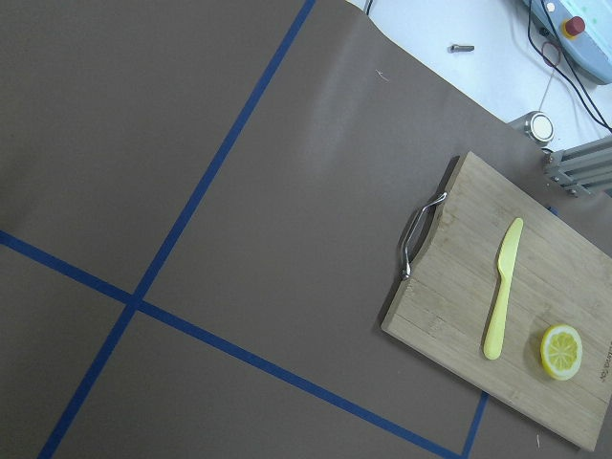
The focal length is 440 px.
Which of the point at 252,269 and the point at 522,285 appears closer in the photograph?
the point at 252,269

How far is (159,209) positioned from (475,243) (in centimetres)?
35.5

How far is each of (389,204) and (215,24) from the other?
0.881 feet

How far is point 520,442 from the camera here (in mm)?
531

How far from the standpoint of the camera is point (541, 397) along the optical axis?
1.740 feet

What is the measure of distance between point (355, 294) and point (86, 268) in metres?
0.266

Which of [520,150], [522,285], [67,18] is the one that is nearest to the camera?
[67,18]

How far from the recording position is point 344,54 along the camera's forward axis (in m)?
0.510

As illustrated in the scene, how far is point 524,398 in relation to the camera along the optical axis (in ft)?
1.715

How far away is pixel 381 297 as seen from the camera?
0.492m

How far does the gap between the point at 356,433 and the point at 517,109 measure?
22.17 inches

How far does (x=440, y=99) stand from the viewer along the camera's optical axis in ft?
1.794

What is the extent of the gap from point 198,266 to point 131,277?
2.41 inches

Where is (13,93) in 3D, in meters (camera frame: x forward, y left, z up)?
(0.396, 0.262, 0.124)

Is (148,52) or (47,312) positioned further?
(148,52)

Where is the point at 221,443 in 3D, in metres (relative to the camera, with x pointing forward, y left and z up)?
(0.421, 0.081, -0.200)

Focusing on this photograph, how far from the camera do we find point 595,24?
0.753 meters

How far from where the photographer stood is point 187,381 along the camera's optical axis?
41.7cm

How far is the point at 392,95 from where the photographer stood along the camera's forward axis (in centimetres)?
52.5

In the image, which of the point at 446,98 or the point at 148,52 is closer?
the point at 148,52

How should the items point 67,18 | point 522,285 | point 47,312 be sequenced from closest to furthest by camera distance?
1. point 47,312
2. point 67,18
3. point 522,285

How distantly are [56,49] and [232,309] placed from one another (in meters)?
0.294

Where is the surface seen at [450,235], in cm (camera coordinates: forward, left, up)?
(51.3, -16.6, -0.4)
